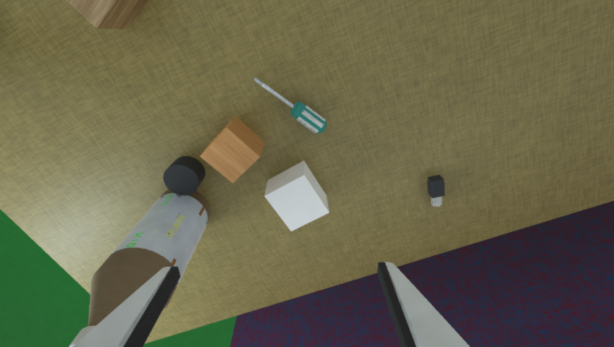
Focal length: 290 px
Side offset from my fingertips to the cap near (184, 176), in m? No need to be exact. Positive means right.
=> -0.13
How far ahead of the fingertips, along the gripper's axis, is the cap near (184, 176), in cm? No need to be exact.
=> 22
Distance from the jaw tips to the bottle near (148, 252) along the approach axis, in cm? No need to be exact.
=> 13
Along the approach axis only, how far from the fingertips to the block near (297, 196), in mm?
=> 209
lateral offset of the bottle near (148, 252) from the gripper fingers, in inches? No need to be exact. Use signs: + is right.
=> -5
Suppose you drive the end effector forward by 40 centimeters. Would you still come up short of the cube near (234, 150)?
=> Nope
